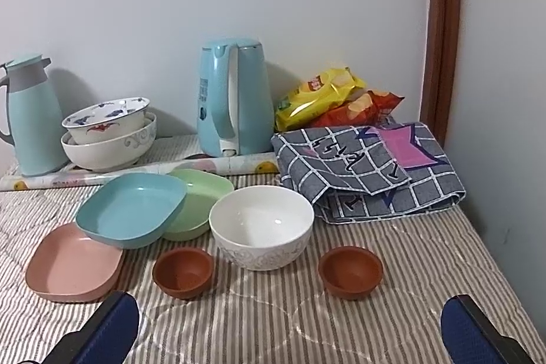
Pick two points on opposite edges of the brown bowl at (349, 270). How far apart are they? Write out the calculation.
Actual size ≈ 6.8 cm
Opposite edges: (324, 284), (378, 257)
Apparent size = sqrt((378 - 324)^2 + (284 - 257)^2) = 60 px
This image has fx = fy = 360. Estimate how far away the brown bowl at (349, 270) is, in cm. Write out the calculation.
Depth = focal length * actual size / apparent size = 360 * 6.8 / 60 = 40.8 cm
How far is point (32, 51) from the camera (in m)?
0.60
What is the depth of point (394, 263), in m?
0.43
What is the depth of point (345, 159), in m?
0.55
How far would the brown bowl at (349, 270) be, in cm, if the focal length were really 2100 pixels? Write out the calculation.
Depth = focal length * actual size / apparent size = 2100 * 6.8 / 60 = 238.0 cm
